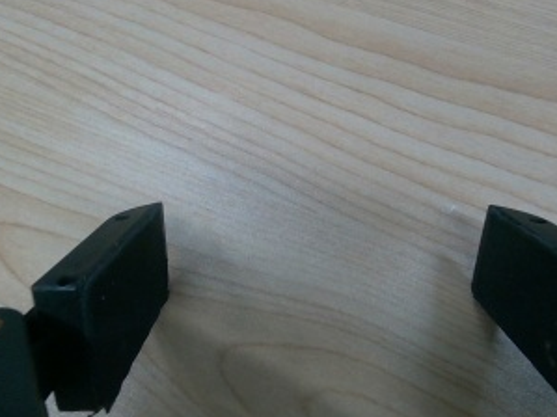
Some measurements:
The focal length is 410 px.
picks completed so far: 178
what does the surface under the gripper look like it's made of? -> it looks like light wood, or a wood-look laminate.
Guess how far the point at (317,127) is from the lens. Give it in cm. -> 12.7 cm.
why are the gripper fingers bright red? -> they aren't red, they're black or very dark.
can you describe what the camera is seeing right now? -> it's a close view of a pale wood-grain surface with nothing sitting on it between the gripper's fingers. two dark fingers poke in from the lower left and the right edge, and there's a soft patch of glare on the surface.
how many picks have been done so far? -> 178 picks
does the pale wooden table at (334,107) exceed 20 cm in distance from the camera
Yes or no? -> No.
